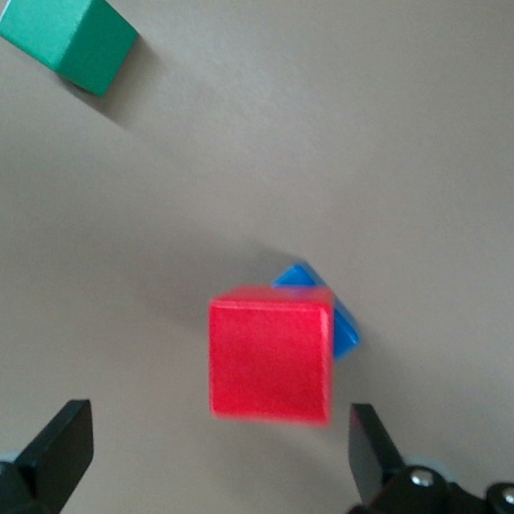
**sideways move needed to align with the blue block at (x=300, y=274) in meters? No need to be exact. Use a full sentence.**
Compared with the fingertips, the blue block at (x=300, y=274) sits off to the side by 0.04 meters right.

**Which way must you shift to be aligned with the red block at (x=270, y=334): left or right? Use a full sentence.**
Measured against the claw, the red block at (x=270, y=334) lies right.

**How much does the wrist need to advance for the fingertips to be even with the blue block at (x=300, y=274) in meters? No need to be exact. Use a full sentence.**
The fingertips would draw level with the blue block at (x=300, y=274) after a forward move of 0.09 meters.

**The red block at (x=270, y=334) — how far ahead of the fingertips along the approach axis in meters? No need to be exact. Use a full sentence.**
Along where the gripper points, the separation between its tips and the red block at (x=270, y=334) is 0.02 meters.

